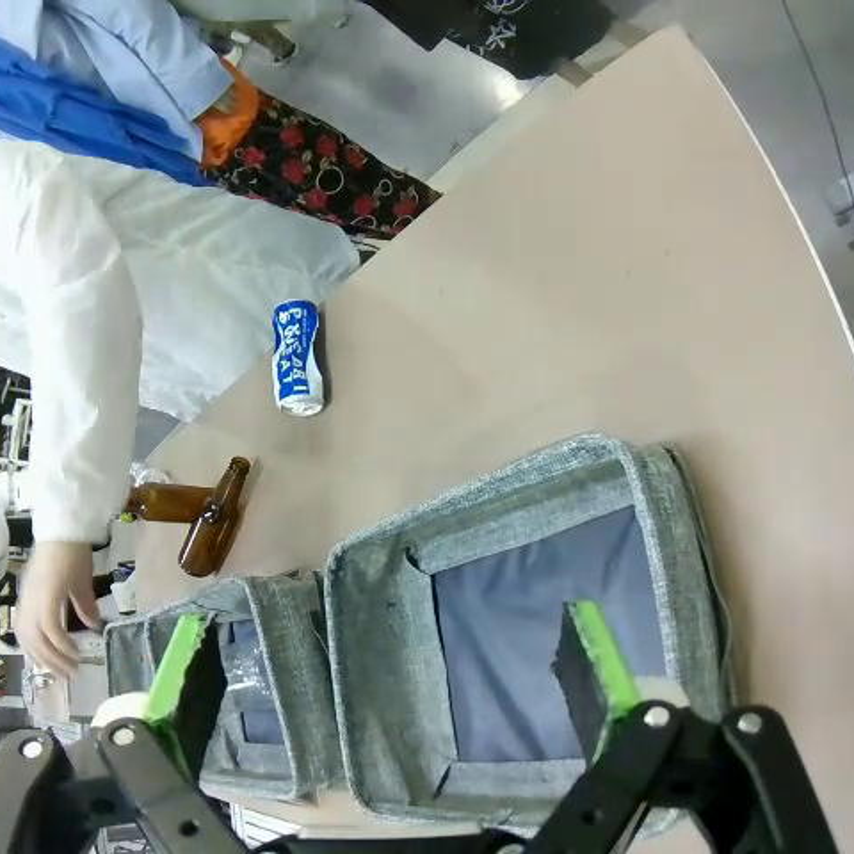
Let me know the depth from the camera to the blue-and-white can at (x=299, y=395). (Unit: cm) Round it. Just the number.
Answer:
68
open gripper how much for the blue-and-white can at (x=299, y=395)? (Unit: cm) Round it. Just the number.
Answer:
5
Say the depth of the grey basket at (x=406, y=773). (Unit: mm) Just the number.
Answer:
473
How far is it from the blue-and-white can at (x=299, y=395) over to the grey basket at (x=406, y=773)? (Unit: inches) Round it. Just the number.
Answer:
15
